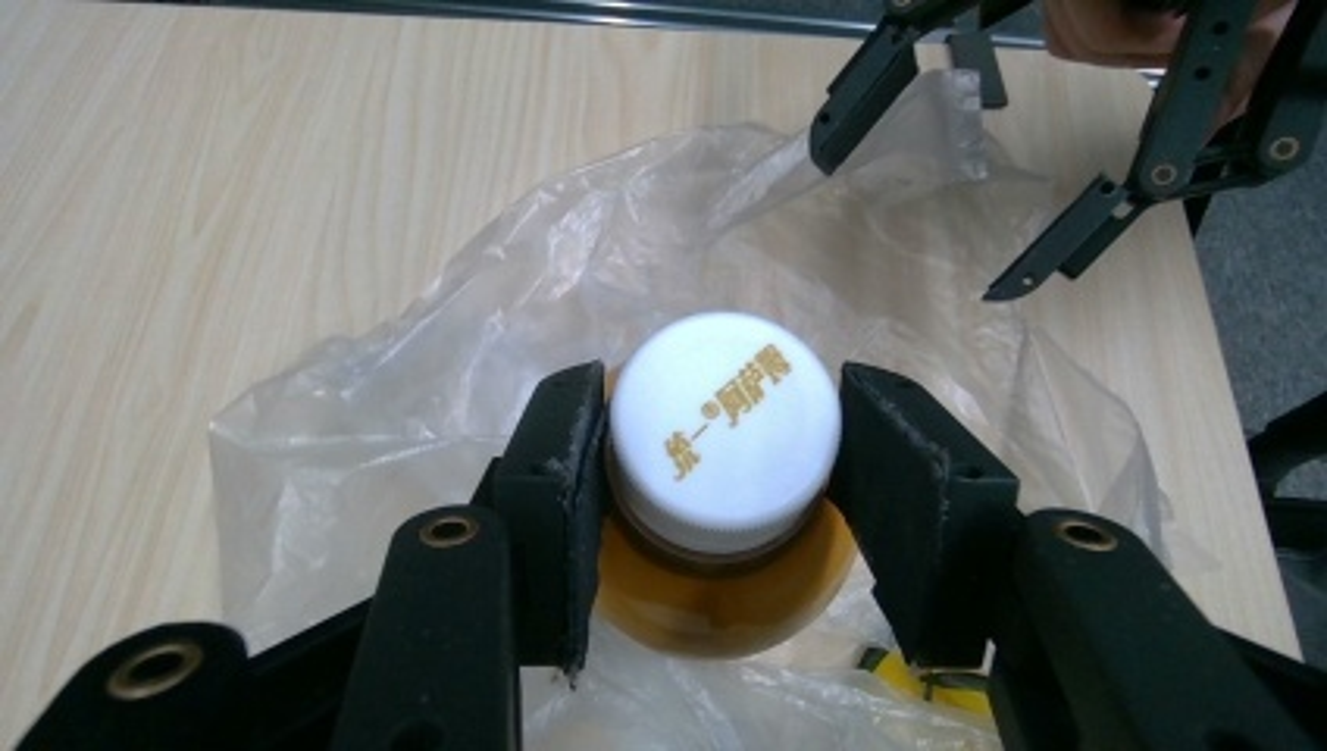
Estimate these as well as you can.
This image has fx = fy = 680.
Which vertical direction in the frame gets the plastic bag at (x=699, y=226) over to the bottle?
A. up B. down
B
Using the white cap at (x=724, y=398) as the anchor, which vertical direction in the image is the plastic bag at (x=699, y=226)? Select up or down.
A. down B. up
B
Does the white cap at (x=724, y=398) have a width above 10 millimeters?
A. No B. Yes
B
If a person carried the bottle to the plastic bag at (x=699, y=226), would they be moving it farther from the camera or closer to the camera?
A. farther B. closer
A
